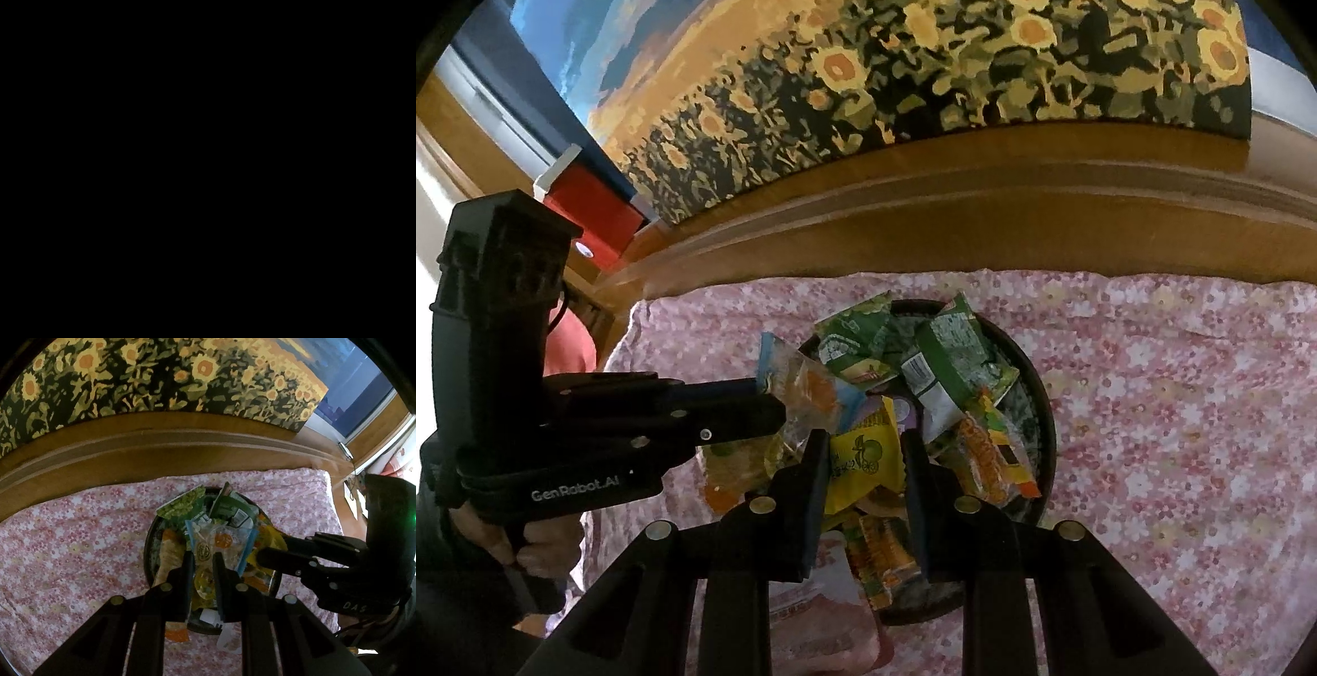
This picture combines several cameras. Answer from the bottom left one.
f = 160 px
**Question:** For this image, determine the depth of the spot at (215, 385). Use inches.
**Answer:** 5.0 inches

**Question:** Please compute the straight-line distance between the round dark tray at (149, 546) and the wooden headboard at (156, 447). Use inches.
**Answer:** 3.8 inches

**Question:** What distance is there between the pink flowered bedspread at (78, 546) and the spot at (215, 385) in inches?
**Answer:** 8.8 inches

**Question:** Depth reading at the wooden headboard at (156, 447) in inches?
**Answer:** 5.3 inches

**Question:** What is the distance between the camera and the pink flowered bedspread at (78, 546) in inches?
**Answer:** 5.1 inches

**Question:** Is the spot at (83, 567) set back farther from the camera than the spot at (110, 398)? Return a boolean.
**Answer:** true

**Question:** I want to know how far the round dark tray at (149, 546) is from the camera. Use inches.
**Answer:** 5.9 inches

